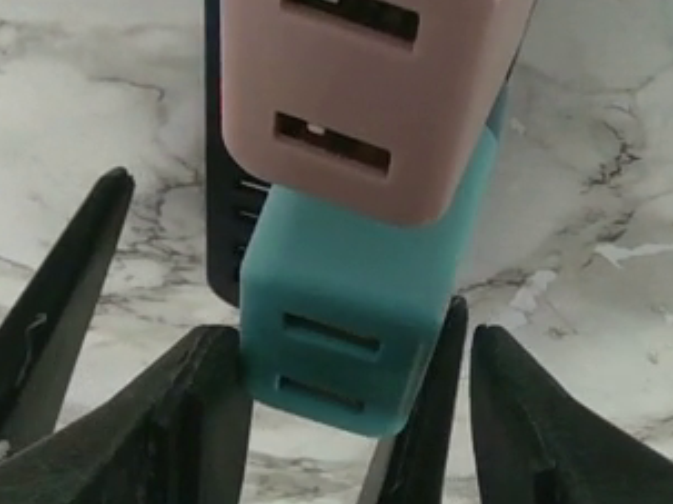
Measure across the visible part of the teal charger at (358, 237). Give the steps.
True size ≈ 2.5 cm
Edges: (265, 207), (455, 270)
Size in the image = √((455 - 265)² + (270 - 207)²) = 200 px
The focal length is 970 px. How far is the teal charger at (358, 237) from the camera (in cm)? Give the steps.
Distance = focal length × true size / size in the image = 970 × 2.5 / 200 = 12.1 cm
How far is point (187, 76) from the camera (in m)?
0.21
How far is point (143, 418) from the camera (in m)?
0.10
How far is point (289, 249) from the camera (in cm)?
11.7
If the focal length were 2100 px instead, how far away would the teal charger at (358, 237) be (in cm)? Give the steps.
Distance = focal length × true size / size in the image = 2100 × 2.5 / 200 = 26.2 cm
